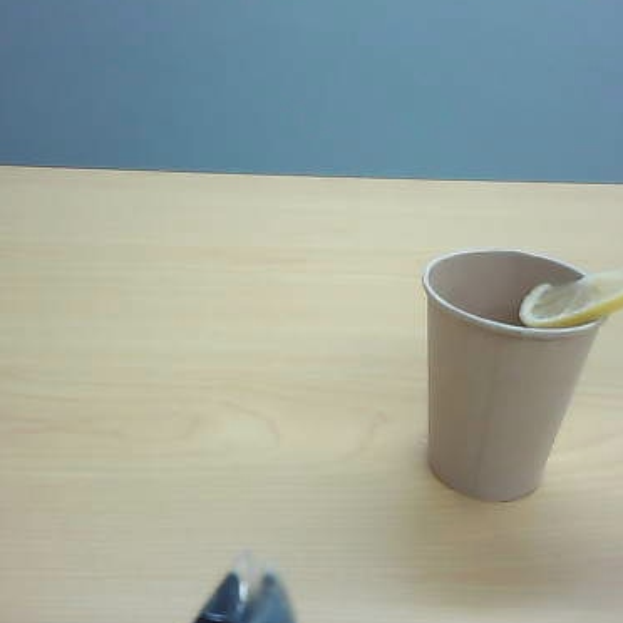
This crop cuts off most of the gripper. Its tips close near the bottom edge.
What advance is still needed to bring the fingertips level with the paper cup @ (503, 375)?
18.1 cm.
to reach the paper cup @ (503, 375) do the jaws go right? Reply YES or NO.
YES.
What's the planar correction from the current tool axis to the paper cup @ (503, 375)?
7.9 cm right, then 9.0 cm down.
